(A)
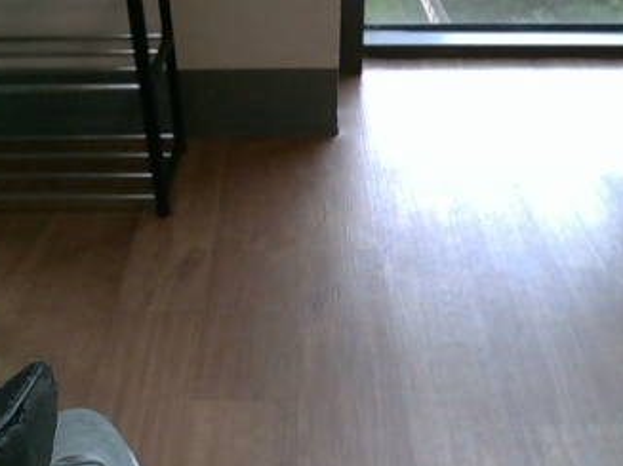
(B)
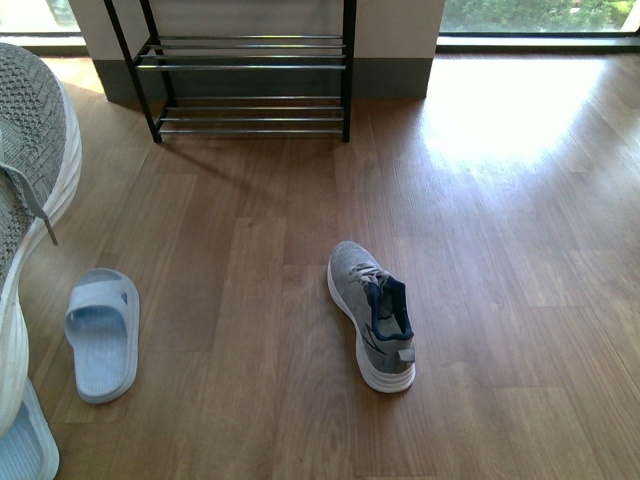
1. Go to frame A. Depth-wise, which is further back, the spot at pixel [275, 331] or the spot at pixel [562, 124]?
Probably the spot at pixel [562, 124].
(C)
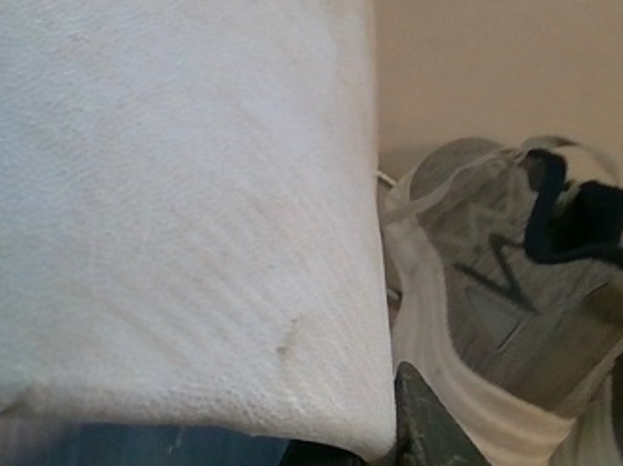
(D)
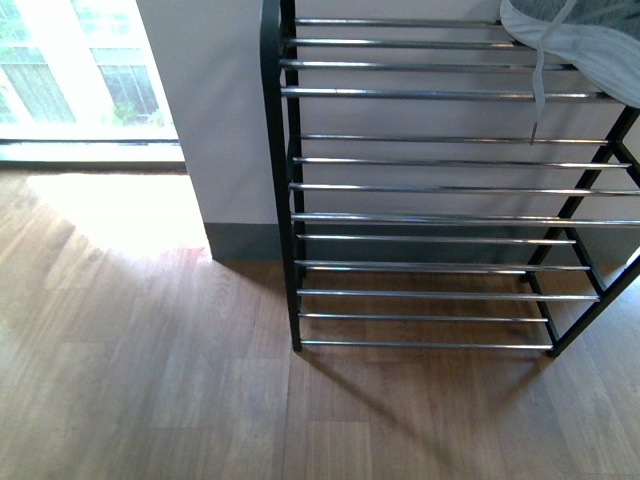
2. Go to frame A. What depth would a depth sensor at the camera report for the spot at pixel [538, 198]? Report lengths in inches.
The spot at pixel [538, 198] sits about 43.4 inches away.
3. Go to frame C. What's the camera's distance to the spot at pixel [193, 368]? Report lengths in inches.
The spot at pixel [193, 368] sits about 2.6 inches away.
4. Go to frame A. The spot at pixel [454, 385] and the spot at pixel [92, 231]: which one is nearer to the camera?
Going with the spot at pixel [454, 385].
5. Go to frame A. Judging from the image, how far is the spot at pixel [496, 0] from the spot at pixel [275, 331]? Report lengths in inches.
~42.0 inches
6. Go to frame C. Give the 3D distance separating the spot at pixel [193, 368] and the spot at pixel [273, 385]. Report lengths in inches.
About 0.4 inches.
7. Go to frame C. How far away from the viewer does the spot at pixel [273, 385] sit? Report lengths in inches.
Roughly 2.8 inches from the viewpoint.
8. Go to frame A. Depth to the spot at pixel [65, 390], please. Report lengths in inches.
Somewhere near 31.3 inches.
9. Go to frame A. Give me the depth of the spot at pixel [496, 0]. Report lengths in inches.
That's 63.9 inches.
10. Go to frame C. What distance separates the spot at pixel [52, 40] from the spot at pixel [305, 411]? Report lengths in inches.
Around 1.6 inches.
